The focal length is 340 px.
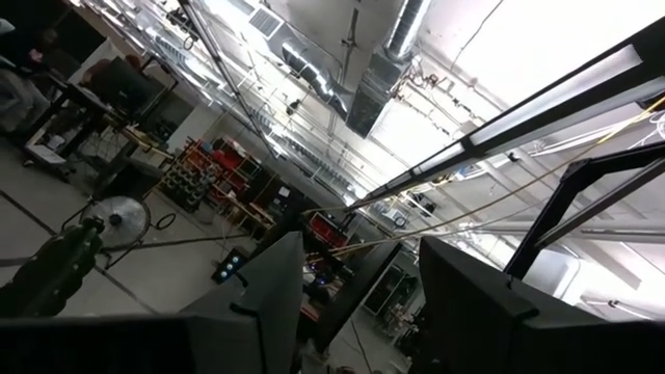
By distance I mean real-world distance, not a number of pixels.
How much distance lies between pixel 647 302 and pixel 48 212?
4818mm

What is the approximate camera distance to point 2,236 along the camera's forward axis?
6.565ft

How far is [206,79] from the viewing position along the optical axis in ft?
13.929

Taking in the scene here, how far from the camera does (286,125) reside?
14.418 ft

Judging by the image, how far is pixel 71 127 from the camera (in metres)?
3.064

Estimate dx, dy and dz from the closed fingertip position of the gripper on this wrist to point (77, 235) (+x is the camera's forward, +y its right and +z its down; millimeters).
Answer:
(290, -320, 35)

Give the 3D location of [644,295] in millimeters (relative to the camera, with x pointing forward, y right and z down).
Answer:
(2754, 2557, 872)

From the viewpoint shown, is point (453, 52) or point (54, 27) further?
point (54, 27)

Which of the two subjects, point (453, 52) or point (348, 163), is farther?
point (348, 163)

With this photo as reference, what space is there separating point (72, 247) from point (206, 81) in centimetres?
432.7

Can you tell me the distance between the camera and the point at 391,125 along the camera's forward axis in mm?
3092

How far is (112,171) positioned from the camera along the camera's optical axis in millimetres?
3404

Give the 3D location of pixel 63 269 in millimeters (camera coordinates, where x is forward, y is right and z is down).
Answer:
(397, -324, 95)

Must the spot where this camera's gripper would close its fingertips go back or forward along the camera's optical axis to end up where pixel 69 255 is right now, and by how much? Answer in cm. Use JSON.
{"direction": "forward", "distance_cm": 28.7}

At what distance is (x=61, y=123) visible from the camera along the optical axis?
3.064 m

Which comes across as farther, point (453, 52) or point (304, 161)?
point (304, 161)

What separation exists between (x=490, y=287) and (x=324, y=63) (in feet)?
10.049

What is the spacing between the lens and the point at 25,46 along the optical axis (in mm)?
2991

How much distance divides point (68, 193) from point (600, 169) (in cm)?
354.5

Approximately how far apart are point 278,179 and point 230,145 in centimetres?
76.6

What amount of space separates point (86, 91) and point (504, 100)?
3.367 m

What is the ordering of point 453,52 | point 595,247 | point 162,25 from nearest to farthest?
point 453,52 < point 595,247 < point 162,25

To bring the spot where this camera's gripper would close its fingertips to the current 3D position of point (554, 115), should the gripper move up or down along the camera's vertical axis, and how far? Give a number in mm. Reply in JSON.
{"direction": "up", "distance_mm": 311}

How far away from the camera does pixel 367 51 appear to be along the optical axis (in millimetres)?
2561

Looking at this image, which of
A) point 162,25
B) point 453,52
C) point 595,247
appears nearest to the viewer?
point 453,52

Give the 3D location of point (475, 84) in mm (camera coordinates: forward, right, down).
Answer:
(2118, 886, -668)

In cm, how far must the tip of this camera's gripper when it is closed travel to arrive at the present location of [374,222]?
423.0
